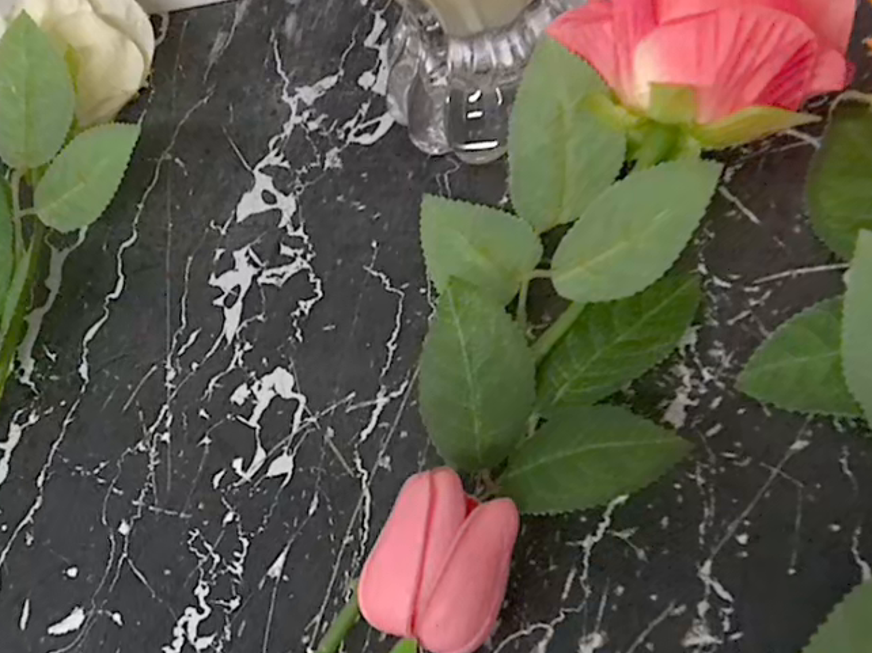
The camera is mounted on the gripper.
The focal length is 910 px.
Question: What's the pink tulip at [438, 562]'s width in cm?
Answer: About 3.5 cm.

